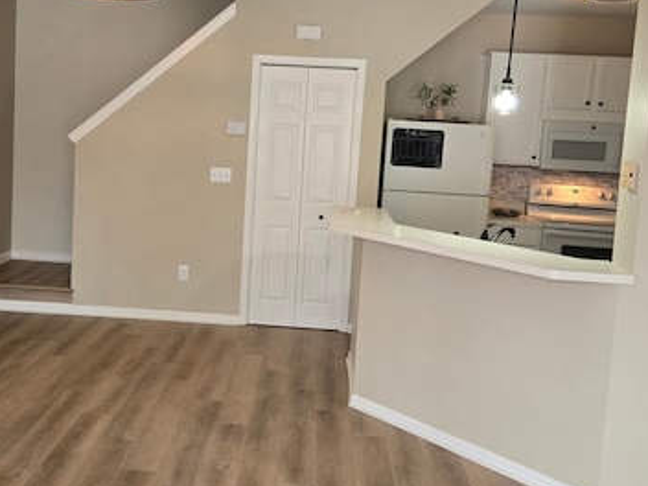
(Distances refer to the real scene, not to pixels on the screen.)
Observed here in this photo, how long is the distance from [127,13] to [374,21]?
2.27 metres

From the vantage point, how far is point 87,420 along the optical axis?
12.7ft

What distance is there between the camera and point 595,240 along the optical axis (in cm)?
612

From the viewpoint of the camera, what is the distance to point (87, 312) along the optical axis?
580 cm

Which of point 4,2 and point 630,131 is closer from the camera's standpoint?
point 630,131

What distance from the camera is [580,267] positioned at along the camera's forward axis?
326 centimetres

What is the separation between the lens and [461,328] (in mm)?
3797

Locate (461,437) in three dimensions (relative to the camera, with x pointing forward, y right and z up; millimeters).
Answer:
(3836, 668, -952)

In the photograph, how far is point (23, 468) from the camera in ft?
10.8

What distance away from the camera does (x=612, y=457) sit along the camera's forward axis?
131 inches

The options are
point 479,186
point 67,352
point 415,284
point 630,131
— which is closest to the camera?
point 630,131

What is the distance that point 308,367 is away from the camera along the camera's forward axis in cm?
499

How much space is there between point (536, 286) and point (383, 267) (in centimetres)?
93

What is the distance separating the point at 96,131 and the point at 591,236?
3.92 m

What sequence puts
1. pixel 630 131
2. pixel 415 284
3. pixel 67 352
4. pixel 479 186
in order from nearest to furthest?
1. pixel 630 131
2. pixel 415 284
3. pixel 67 352
4. pixel 479 186

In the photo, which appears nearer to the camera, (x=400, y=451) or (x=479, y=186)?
(x=400, y=451)

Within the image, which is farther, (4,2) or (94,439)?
(4,2)

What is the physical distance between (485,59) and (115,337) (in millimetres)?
3680

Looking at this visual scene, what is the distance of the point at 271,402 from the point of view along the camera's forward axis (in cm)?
431

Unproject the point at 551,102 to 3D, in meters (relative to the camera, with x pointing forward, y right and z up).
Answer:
(6.05, 1.77, 1.11)

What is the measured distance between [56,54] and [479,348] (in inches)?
183

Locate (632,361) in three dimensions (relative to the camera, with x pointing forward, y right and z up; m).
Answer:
(3.26, 1.27, -0.49)

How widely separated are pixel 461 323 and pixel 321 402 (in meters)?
1.04
